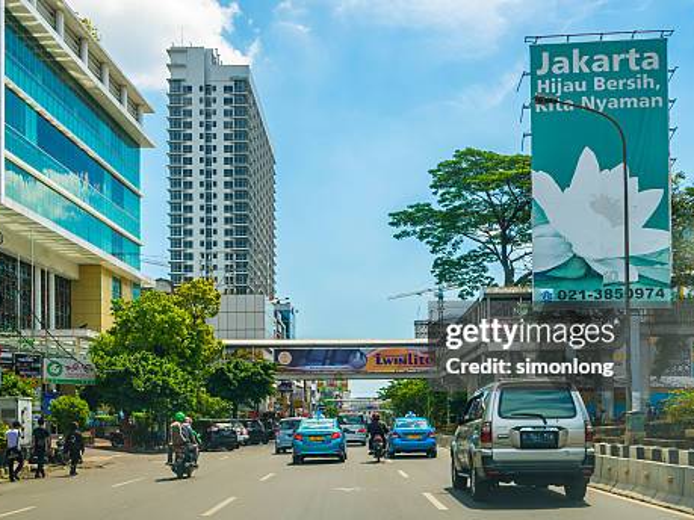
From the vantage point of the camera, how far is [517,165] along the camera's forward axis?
5727 cm

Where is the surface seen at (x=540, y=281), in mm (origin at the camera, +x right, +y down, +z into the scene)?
(7085, 803, 38328)

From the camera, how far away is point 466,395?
238 feet

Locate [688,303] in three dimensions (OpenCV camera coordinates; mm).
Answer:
(17233, 2174, 52819)

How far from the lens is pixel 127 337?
57099mm

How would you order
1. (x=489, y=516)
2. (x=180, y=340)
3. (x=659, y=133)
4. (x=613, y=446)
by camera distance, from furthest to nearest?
(x=180, y=340) > (x=659, y=133) > (x=613, y=446) > (x=489, y=516)

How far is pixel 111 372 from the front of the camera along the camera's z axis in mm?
50819

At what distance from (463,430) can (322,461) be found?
670 inches

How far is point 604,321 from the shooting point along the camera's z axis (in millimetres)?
51903

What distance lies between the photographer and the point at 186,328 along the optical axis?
5895cm

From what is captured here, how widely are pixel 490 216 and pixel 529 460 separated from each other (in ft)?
138

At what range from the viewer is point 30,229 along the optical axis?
5624 cm

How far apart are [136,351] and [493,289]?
1971 cm

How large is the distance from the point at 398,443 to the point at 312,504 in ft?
65.3

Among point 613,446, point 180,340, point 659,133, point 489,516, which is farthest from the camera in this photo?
point 180,340

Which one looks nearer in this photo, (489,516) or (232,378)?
(489,516)

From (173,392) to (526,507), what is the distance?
36.7 meters

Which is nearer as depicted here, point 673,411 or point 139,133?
point 673,411

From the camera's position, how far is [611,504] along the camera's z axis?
17760 mm

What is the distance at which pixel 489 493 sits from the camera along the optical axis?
17990 millimetres

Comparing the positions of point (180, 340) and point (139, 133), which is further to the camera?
point (139, 133)

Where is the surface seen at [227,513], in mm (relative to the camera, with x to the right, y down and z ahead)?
(-1917, 4065, 16793)

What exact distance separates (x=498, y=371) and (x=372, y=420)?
21746 millimetres
